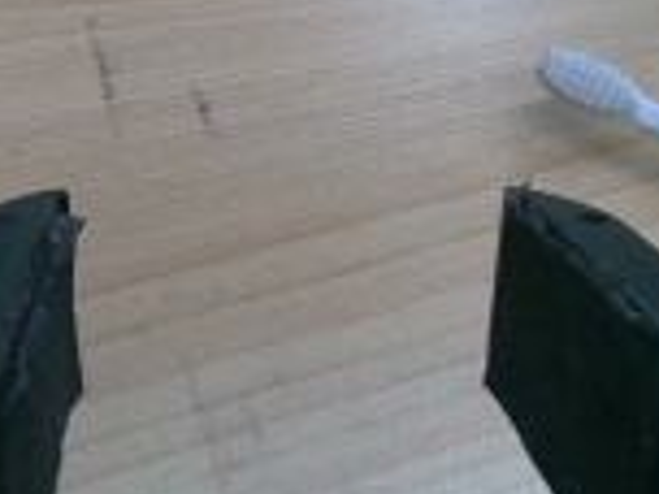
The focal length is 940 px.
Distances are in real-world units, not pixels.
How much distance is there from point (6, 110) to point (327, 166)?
76 mm

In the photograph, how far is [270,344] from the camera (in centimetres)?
18.6

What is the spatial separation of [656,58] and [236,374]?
13.7 cm

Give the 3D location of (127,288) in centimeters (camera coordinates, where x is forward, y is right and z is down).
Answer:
(18.9, -4.2, 0.8)

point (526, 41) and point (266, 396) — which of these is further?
point (526, 41)

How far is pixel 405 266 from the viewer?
0.657 feet

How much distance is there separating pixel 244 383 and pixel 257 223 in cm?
3.8

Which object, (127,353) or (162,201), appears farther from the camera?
(162,201)

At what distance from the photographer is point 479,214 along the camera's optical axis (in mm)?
210

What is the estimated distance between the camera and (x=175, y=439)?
0.172 m

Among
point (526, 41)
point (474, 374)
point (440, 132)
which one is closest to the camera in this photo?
point (474, 374)

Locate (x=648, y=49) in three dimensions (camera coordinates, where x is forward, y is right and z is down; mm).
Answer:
(246, 78, -49)

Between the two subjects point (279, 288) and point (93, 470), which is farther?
point (279, 288)

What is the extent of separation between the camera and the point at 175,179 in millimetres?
206

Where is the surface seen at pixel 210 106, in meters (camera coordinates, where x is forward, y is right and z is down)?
(0.221, -0.029, -0.033)

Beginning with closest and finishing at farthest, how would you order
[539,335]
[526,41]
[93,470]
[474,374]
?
[539,335] < [93,470] < [474,374] < [526,41]

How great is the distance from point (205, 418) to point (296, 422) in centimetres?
1.7

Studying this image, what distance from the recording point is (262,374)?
0.182 metres

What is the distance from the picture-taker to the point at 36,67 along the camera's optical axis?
22.2 centimetres

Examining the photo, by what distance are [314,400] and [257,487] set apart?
2.0 centimetres

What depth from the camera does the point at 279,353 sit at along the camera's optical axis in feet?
0.607

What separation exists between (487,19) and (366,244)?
80mm

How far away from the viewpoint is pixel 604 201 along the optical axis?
21.6 centimetres
